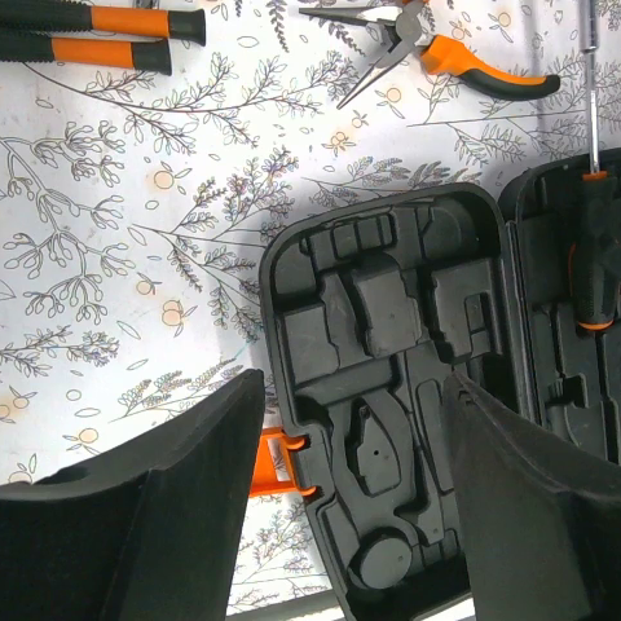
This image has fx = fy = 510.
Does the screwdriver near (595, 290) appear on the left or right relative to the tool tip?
right
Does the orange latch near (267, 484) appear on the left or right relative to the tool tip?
left
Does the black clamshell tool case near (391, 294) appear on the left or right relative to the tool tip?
right
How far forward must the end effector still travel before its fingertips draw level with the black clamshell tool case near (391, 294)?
10.2 centimetres
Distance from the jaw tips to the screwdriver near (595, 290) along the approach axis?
12.9 centimetres
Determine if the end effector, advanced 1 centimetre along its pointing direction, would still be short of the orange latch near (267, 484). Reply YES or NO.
YES
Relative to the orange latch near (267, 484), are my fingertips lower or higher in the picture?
higher
